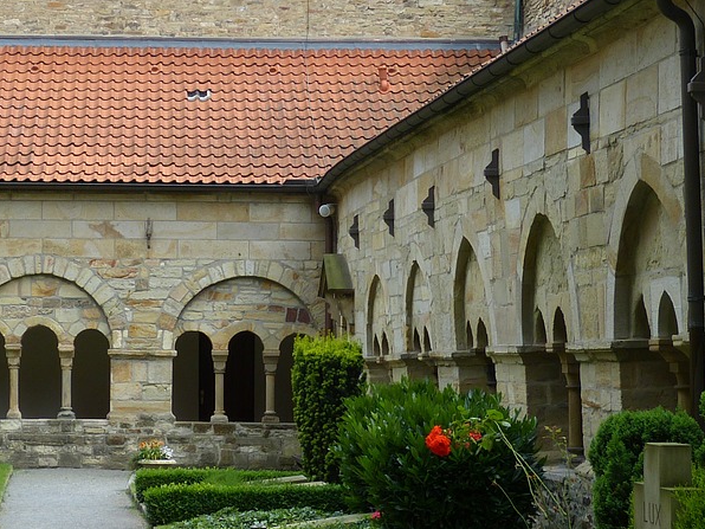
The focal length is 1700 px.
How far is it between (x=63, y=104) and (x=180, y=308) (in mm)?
3242

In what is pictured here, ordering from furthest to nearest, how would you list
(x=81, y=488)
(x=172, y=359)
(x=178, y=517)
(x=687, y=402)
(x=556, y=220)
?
(x=172, y=359) > (x=81, y=488) > (x=178, y=517) > (x=556, y=220) > (x=687, y=402)

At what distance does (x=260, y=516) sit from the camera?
13.5m

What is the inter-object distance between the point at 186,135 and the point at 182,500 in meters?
8.19

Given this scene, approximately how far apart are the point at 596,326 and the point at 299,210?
10.5 metres

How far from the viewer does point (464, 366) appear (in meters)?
14.9

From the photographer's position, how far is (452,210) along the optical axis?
594 inches

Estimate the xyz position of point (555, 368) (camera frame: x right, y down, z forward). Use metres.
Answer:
(1.53, 0.78, 12.95)

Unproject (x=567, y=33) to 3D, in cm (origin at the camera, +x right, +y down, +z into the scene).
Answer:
(139, -150, 1109)

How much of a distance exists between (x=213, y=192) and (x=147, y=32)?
146 inches

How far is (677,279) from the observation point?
9842mm

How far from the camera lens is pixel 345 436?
12.0 m

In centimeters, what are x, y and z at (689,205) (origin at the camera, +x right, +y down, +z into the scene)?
(183, -32, 934)

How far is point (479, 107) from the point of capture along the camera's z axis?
13954 mm

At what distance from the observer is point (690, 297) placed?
30.5 feet

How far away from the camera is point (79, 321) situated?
21.2 metres

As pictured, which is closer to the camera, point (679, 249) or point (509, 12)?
point (679, 249)

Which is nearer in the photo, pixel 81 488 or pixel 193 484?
pixel 193 484

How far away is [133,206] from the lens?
21119mm

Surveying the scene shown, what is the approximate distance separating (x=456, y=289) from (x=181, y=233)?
681 cm

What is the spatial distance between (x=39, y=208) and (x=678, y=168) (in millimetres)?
12666

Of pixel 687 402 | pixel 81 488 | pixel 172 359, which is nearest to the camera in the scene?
pixel 687 402

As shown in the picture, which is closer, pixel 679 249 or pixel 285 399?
pixel 679 249
